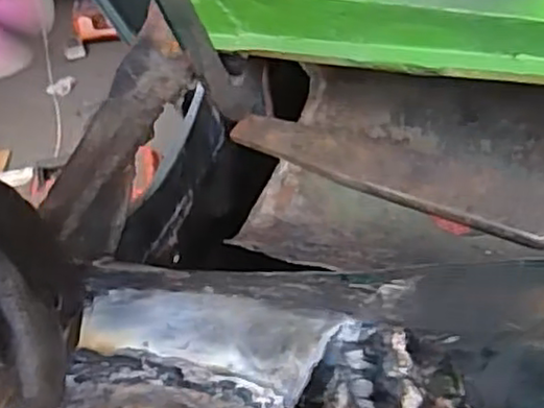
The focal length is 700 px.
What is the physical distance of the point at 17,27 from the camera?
1.475 meters

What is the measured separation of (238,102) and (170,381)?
18.0 centimetres

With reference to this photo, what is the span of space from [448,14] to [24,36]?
4.237ft

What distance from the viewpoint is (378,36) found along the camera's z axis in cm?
39.0

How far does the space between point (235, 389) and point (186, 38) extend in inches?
7.44

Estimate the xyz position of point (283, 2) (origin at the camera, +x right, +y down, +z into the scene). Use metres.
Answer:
(0.008, -0.116, 0.410)

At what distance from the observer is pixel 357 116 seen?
530 mm

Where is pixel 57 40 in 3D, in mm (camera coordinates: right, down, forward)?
(-669, -519, 2334)

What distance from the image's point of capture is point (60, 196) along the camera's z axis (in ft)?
1.254

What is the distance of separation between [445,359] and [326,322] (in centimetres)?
8.0

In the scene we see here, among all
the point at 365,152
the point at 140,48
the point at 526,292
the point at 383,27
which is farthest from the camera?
the point at 365,152

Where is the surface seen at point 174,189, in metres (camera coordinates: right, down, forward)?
(-0.076, -0.012, 0.575)

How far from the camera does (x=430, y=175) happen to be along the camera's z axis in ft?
1.511

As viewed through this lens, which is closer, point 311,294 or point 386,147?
point 311,294

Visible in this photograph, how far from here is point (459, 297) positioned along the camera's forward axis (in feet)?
1.057

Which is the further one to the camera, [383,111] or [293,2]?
[383,111]

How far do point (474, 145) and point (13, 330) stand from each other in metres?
0.333

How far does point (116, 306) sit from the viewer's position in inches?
15.71

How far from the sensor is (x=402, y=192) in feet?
1.505

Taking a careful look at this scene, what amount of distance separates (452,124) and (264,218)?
0.151 metres

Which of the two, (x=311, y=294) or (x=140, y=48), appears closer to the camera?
(x=311, y=294)

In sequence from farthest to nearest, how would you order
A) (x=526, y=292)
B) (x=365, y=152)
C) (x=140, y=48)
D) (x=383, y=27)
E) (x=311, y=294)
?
(x=365, y=152) → (x=140, y=48) → (x=383, y=27) → (x=311, y=294) → (x=526, y=292)

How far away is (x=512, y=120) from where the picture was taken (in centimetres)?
48.1
